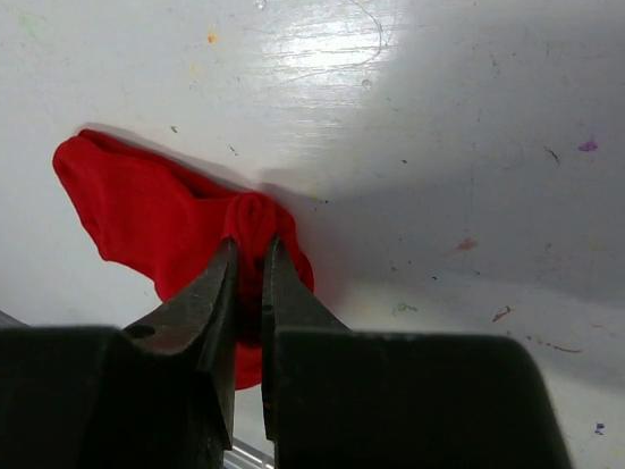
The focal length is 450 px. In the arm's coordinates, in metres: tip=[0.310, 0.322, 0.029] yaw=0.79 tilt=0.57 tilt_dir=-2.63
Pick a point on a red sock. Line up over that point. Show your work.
Red sock: pixel (154, 216)
Where the gripper would land: (271, 230)
Gap right in the picture ≈ -0.051 m
Gap up in the picture ≈ -0.014 m, ignoring height (the point only appears above the landing spot because of the viewpoint)
Picture right, in the arm's axes = (cos(yaw), sin(yaw)) = (cos(0.79), sin(0.79)) = (0.704, 0.710)
Picture up, in the arm's axes = (-sin(yaw), cos(yaw)) = (-0.710, 0.704)
Move = gap right · picture right + gap up · picture up = -0.051 · (0.704, 0.710) + (-0.014) · (-0.710, 0.704) = (-0.026, -0.046) m
New position = tip + move = (0.310, 0.322) + (-0.026, -0.046) = (0.284, 0.276) m
Distance to move = √((-0.026)² + (-0.046)²) = 0.053 m
Already lined up (within 0.02 m)? 0.053 ≥ 0.02, so no
